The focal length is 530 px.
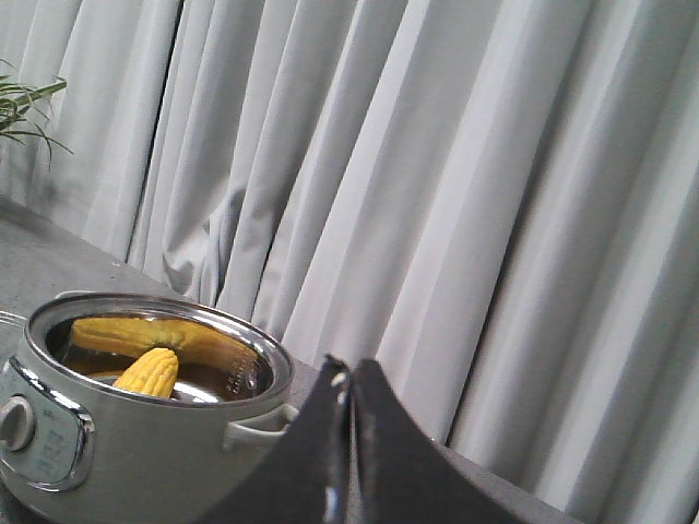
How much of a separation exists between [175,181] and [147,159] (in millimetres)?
159

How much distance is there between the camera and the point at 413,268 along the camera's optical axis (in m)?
0.82

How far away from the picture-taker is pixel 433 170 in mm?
825

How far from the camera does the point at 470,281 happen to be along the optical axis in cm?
75.7

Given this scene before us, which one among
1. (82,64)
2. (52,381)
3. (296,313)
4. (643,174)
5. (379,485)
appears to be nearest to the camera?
(379,485)

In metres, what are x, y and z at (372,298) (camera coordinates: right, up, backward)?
(0.031, -0.077, -0.862)

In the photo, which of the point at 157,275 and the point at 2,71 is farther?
the point at 2,71

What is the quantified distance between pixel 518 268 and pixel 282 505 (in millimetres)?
725

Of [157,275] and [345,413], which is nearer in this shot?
[345,413]

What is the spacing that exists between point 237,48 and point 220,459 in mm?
849

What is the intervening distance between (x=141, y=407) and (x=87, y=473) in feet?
0.20

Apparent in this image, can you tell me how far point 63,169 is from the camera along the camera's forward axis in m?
1.32

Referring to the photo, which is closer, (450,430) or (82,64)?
(450,430)

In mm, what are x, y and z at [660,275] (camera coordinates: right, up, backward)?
(371, -30, -653)

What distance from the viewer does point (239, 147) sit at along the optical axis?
3.331ft

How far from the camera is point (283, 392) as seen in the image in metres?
0.48

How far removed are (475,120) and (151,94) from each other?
727 mm

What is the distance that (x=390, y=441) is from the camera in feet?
0.26

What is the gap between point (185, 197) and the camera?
3.507ft

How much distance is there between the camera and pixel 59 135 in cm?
132.3

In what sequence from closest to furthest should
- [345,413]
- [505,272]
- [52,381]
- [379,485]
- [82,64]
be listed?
[379,485], [345,413], [52,381], [505,272], [82,64]

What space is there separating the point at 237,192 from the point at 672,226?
2.340 ft

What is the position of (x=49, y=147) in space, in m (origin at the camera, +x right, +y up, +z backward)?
(-0.756, 0.256, -1.341)
